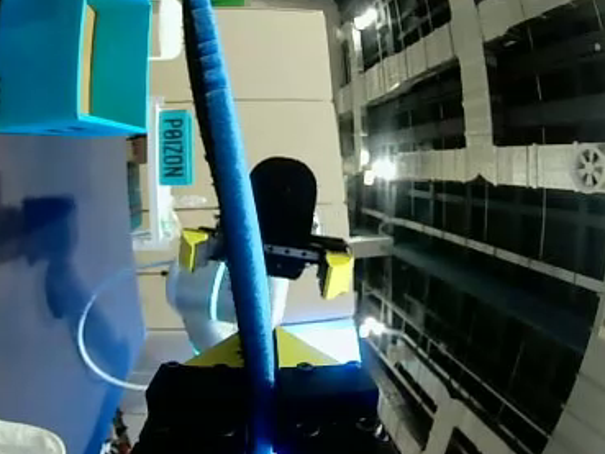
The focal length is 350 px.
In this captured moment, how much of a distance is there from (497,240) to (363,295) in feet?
12.240

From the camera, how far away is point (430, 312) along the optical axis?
579.1 cm

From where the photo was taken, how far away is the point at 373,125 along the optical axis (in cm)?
717.7

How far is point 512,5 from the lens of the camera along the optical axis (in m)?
3.294

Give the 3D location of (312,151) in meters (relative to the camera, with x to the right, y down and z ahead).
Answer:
(0.075, -0.545, 2.479)

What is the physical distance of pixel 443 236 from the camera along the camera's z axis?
5.563m

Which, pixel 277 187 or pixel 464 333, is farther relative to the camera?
pixel 464 333

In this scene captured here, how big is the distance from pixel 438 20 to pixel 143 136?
17.942ft

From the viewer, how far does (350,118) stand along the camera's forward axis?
7673 millimetres

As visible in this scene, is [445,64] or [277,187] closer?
[277,187]

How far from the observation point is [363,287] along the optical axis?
25.390ft

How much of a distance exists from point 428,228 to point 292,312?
4.240 m

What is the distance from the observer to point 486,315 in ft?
15.062

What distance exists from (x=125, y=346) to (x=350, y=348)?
5.277 feet

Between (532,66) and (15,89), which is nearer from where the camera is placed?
(15,89)

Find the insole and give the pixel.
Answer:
(225, 154)

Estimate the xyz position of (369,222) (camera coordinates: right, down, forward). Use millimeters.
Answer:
(1468, -94, 7483)

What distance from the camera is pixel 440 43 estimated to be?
4.809m
